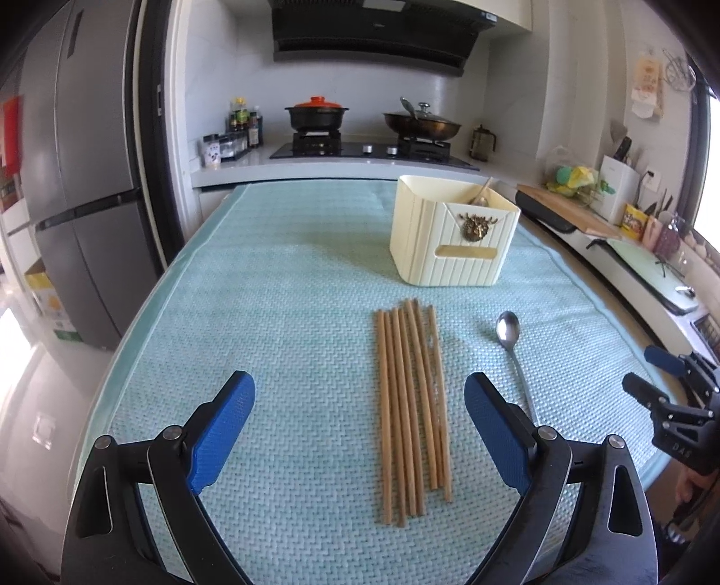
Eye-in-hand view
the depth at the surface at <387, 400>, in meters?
0.232 meters.
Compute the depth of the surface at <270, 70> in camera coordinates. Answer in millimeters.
920 millimeters.
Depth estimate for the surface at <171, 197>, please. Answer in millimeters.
664 millimeters.
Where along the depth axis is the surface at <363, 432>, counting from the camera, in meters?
0.211 meters.
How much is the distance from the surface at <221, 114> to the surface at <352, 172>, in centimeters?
66.3 centimeters.
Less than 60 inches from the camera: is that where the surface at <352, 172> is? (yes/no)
Yes.
